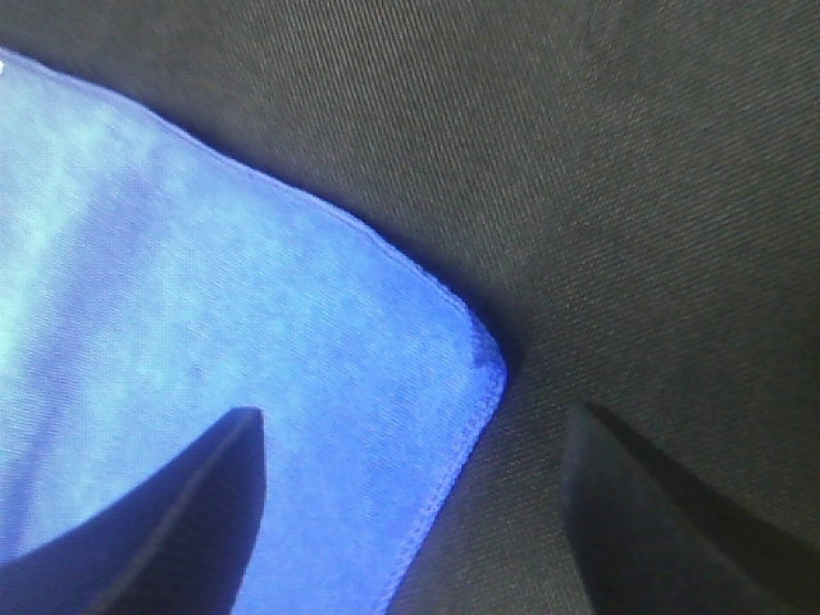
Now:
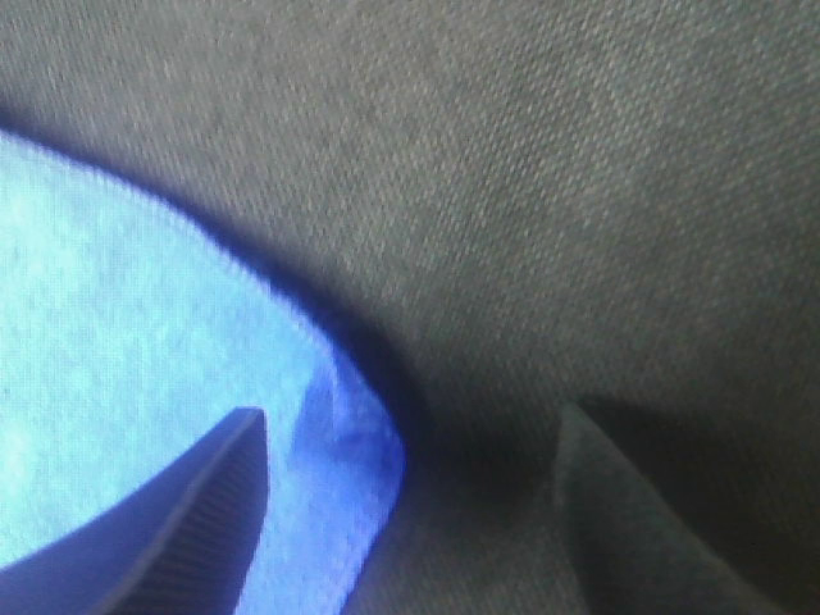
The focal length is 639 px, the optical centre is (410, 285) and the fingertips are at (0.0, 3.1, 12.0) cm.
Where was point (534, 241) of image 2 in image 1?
[594, 246]
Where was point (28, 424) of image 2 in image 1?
[236, 355]
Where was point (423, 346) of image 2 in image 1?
[518, 310]
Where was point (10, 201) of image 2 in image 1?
[234, 206]
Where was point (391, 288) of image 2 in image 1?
[497, 273]
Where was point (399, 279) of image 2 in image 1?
[503, 268]
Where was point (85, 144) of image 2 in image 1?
[287, 171]
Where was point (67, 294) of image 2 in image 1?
[271, 269]
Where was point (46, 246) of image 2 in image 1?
[258, 237]
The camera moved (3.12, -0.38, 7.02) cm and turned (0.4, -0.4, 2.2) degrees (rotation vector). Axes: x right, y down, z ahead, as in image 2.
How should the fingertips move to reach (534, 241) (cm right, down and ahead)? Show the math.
In image 1: (594, 246)
Lens distortion: small
With the camera's turn undone = (594, 246) rotated by (-0.4, 0.4, -2.2) degrees = (597, 243)
Parallax in x = 597 − 534 = 63 px
Pixels from centre = 597 − 410 = 187 px
Depth = (focal length × move right − pixels from centre × move ahead) / parallax = (639 × 3.12 − 187 × 7.02) / 63 = (1993.68 − 1312.74) / 63 = 680.94 / 63 = 10.8 cm
Right of the camera = (x − centre x) × depth / focal length = (534 − 410) × 10.8 / 639 = 2.1 cm
Down from the camera = (y − centre y) × depth / focal length = (241 − 285) × 10.8 / 639 = -0.7 cm
From the fingertips = (right, down, depth) − fingertips = (2.1, -0.7, 10.8) − (0.0, 3.1, 12.0) = (2.1, -3.8, -1.2) cm
Between the fingers? no
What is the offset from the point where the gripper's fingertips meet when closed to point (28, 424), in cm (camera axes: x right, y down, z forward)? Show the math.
In image 1: (236, 355)
Lens distortion: small
With the camera's turn undone = (236, 355) rotated by (-0.4, 0.4, -2.2) degrees = (244, 366)
Parallax in x = 244 − 28 = 216 px
Pixels from centre = 244 − 410 = -166 px
Depth = (focal length × move right − pixels from centre × move ahead) / parallax = (639 × 3.12 − (-166) × 7.02) / 216 = (1993.68 − (-1165.32)) / 216 = 3159 / 216 = 14.6 cm
Right of the camera = (x − centre x) × depth / focal length = (28 − 410) × 14.6 / 639 = -8.7 cm
Down from the camera = (y − centre y) × depth / focal length = (424 − 285) × 14.6 / 639 = 3.2 cm
From the fingertips = (right, down, depth) − fingertips = (-8.7, 3.2, 14.6) − (0.0, 3.1, 12.0) = (-8.7, 0.1, 2.6) cm
Between the fingers? no
